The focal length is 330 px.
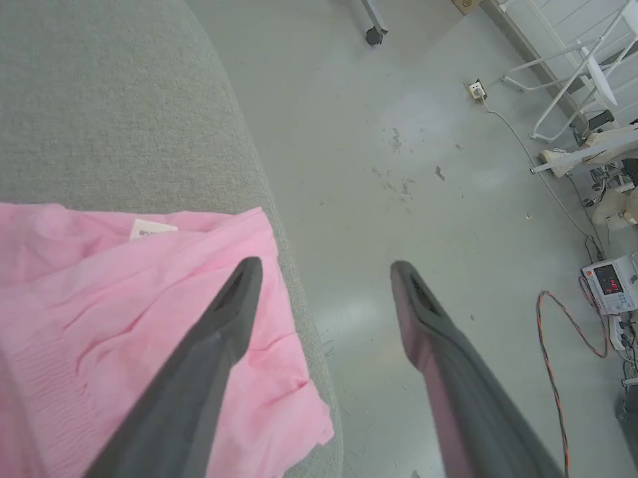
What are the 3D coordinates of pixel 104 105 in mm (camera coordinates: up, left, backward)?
(84, 135, -202)

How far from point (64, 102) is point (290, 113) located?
0.77 metres

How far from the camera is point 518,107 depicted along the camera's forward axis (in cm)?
196.5

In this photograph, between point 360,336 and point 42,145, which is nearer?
point 42,145

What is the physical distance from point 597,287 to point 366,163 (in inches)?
58.19

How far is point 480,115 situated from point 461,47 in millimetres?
467

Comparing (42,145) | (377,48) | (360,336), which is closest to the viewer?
(42,145)

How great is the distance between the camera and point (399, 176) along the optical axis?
42.14 inches

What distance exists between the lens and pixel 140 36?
0.793ft

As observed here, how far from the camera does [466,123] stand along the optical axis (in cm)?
150.9

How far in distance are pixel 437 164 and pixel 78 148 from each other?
1.23 meters

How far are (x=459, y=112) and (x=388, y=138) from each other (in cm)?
60.3

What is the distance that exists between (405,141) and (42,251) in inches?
46.24

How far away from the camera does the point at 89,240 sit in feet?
0.55

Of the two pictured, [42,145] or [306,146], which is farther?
[306,146]

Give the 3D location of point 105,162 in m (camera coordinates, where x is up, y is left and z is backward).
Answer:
(0.045, 0.126, -0.189)

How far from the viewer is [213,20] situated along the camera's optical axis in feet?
2.80

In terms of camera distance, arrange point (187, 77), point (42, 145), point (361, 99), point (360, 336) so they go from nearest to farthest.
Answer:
point (42, 145) → point (187, 77) → point (360, 336) → point (361, 99)

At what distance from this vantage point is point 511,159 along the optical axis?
1.65 metres

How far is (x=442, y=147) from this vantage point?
4.258ft

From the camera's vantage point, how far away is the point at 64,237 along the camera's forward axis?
160 mm

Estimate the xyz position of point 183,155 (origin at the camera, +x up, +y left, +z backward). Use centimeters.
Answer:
(6.0, 9.6, -23.1)

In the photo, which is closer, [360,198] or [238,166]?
[238,166]
